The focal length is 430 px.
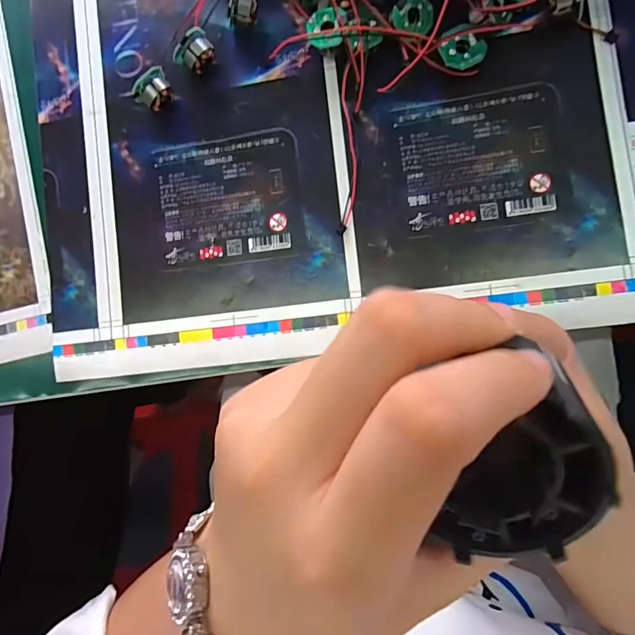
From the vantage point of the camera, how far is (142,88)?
0.216 meters

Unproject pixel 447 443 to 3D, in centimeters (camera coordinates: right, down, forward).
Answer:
(2.0, 2.0, 6.8)

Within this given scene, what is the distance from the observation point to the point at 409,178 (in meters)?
0.216

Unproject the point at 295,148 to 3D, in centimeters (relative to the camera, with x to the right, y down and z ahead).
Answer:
(-1.2, -8.7, 22.4)

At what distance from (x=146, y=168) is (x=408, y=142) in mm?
139

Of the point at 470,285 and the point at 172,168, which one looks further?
the point at 172,168

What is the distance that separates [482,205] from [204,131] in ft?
0.488

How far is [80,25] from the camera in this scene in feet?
0.791

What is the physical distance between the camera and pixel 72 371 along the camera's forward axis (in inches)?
9.10

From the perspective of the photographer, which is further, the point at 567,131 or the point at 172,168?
the point at 172,168

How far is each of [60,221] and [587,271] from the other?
0.888 ft

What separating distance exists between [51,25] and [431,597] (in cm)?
32.8

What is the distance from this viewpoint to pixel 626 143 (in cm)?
20.3

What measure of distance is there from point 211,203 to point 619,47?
20.9 cm

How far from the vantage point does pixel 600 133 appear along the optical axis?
0.205m

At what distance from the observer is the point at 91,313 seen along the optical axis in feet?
0.761

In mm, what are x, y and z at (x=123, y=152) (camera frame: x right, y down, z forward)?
(-106, -90, 235)

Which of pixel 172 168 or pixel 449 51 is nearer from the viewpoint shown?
pixel 449 51

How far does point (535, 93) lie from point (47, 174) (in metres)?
0.260

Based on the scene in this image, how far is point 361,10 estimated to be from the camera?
8.14 inches

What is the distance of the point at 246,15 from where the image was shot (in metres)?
0.217
